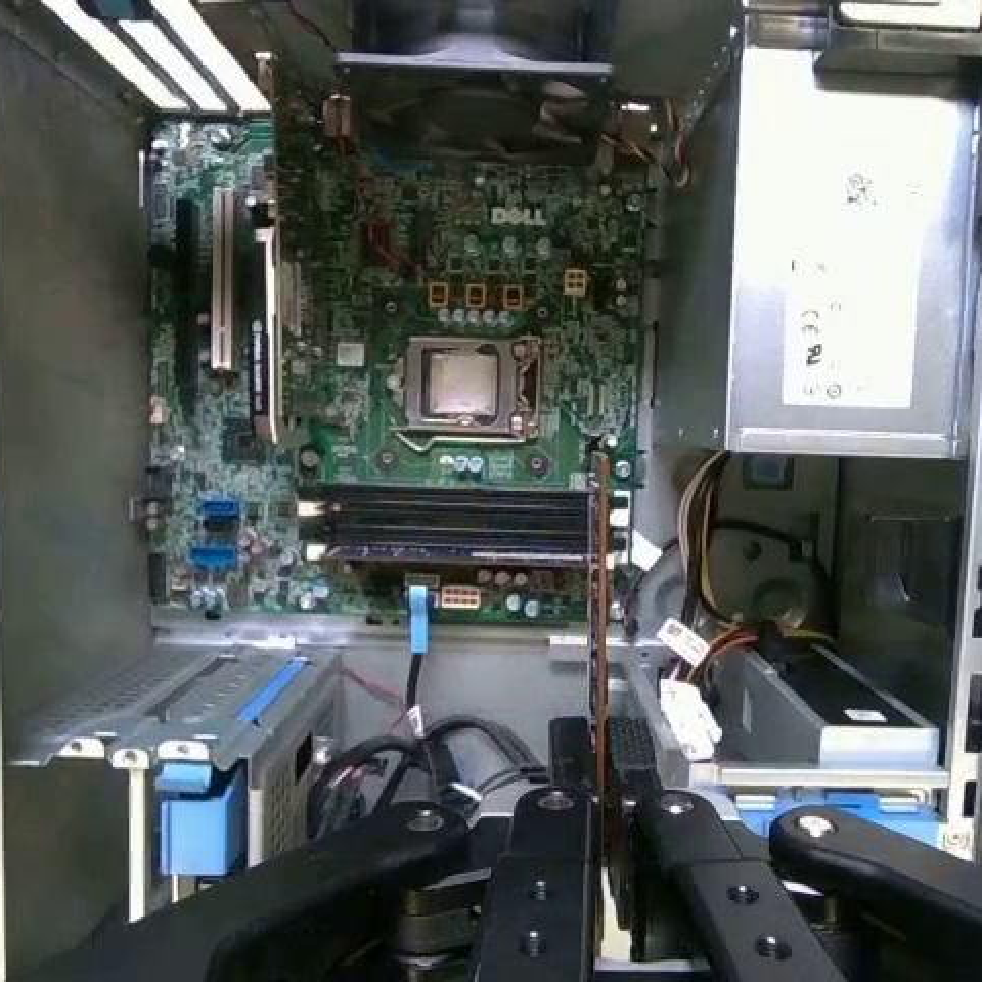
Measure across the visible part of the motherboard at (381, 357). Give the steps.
Actual size ≈ 24.4 cm
Edges: (151, 350), (640, 367)
Size in pixels = √((640 − 151)² + (367 − 350)²) = 489 px
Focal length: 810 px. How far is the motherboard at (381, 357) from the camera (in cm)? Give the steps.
Depth = focal length × actual size / size in pixels = 810 × 24.4 / 489 = 40.4 cm
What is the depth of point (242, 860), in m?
0.29
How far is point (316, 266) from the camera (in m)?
0.37
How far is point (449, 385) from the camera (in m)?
0.40
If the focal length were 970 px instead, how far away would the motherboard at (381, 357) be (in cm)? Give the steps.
Depth = focal length × actual size / size in pixels = 970 × 24.4 / 489 = 48.4 cm
